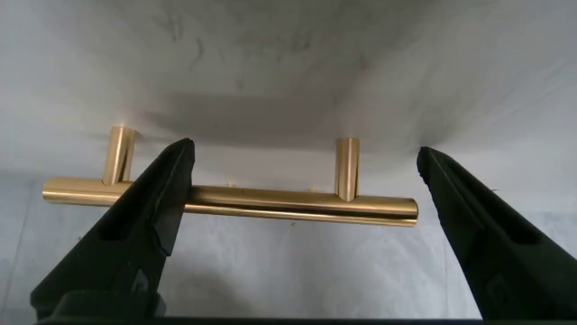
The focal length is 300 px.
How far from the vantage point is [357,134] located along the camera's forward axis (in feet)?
0.478

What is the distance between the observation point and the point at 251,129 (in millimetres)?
148

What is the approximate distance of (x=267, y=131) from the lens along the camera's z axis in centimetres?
15.1

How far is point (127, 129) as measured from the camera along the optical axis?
0.161 meters

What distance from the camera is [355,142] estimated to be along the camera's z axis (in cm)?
15.5

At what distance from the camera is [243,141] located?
0.553ft

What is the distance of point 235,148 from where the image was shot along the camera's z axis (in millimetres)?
183

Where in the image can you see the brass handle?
(233, 203)
